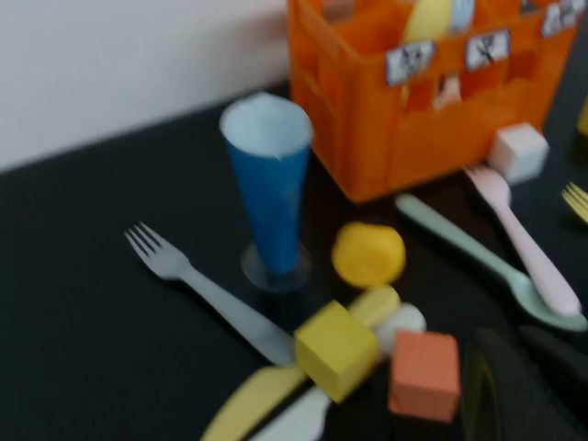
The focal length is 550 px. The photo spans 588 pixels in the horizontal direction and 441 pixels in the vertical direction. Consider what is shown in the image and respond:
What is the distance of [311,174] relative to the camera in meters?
0.523

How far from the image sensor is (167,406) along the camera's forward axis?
365mm

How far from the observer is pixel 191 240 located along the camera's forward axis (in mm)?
468

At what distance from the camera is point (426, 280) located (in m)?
0.427

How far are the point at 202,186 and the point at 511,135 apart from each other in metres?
0.285

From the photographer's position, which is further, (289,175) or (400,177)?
(400,177)

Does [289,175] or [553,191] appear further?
[553,191]

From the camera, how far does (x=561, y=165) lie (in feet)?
1.743

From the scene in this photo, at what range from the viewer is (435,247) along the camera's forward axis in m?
0.450

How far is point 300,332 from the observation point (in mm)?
345

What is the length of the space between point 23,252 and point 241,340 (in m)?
0.210

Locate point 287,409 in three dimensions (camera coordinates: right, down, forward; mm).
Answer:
(-2, 115, 352)

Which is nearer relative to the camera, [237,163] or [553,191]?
[237,163]

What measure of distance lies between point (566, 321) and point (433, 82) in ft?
0.659

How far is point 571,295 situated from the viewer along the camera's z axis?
0.388 meters

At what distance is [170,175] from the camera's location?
1.738 feet

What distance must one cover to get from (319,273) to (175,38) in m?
0.289

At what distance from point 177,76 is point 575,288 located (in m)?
0.421

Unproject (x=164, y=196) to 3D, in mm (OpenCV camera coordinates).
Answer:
(-115, -29, 509)

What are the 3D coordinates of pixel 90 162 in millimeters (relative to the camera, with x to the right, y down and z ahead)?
(-197, -65, 549)

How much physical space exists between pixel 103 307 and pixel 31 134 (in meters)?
0.219
